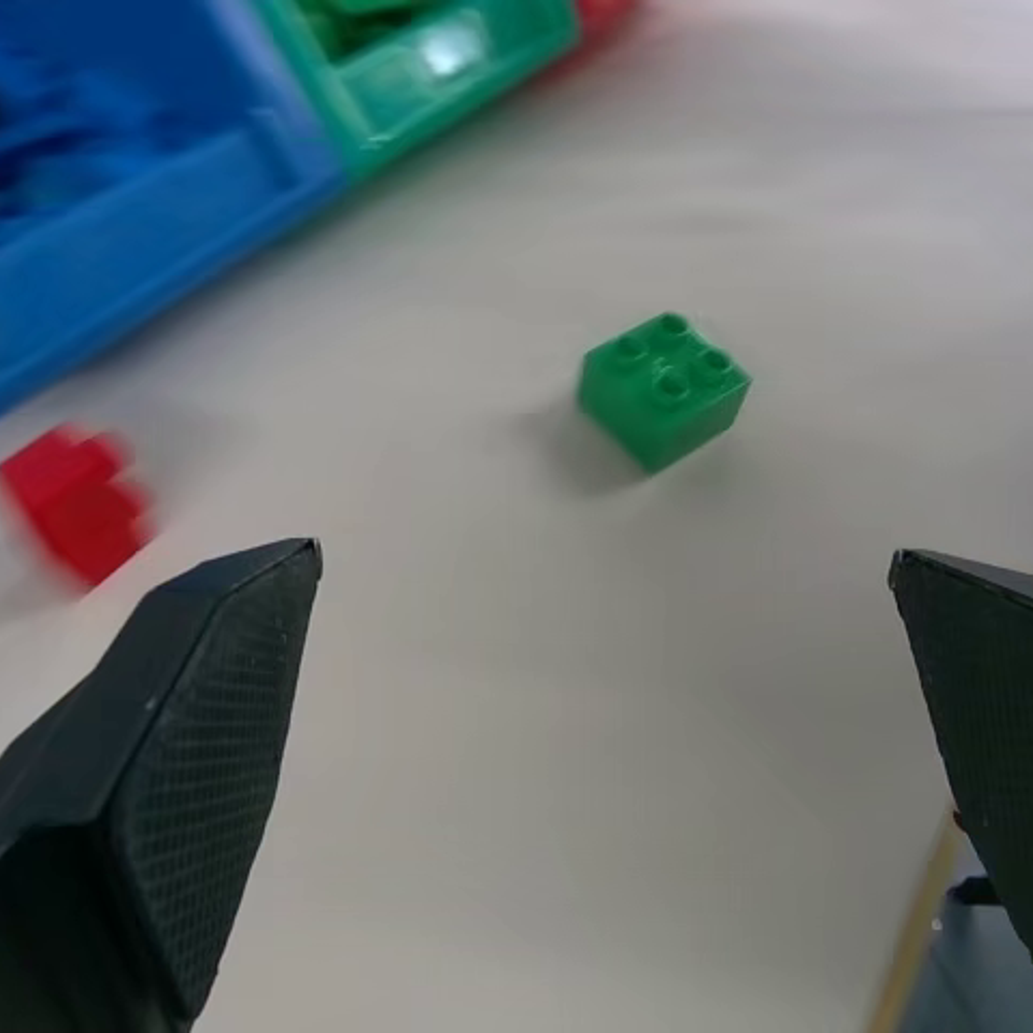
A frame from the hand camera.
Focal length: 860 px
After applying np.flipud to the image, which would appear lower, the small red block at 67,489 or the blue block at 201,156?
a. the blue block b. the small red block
a. the blue block
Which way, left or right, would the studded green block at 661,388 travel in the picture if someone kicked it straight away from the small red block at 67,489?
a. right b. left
a. right
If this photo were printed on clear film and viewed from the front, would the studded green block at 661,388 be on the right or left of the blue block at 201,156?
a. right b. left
a. right
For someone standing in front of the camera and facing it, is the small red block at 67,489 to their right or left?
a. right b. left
a. right
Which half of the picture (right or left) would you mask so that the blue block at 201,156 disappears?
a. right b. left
b. left
